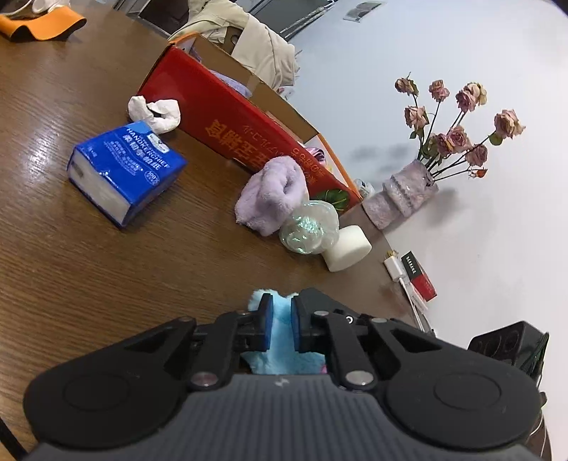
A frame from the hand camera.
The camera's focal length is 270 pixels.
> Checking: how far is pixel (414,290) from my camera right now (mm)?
572 millimeters
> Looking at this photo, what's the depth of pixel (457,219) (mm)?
679 millimeters
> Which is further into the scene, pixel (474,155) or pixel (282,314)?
pixel (474,155)
